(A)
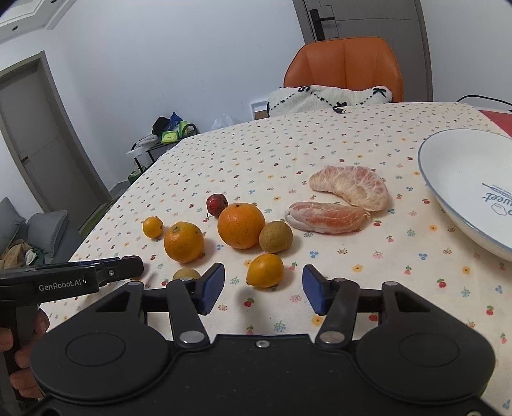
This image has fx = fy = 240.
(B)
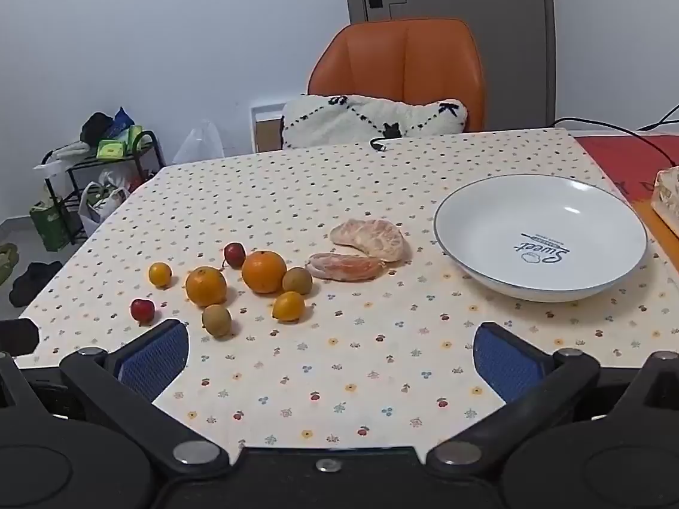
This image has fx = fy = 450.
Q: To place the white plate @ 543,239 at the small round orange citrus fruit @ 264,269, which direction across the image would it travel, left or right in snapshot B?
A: Left
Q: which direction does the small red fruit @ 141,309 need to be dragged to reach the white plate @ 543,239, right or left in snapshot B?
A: Right
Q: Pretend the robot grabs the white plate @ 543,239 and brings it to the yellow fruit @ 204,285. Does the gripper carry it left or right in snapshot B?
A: Left
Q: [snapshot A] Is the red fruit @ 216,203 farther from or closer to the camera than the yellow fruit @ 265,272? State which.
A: Farther
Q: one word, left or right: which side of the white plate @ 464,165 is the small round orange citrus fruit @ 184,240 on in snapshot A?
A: Left
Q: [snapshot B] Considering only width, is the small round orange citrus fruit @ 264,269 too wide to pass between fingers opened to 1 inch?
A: Yes
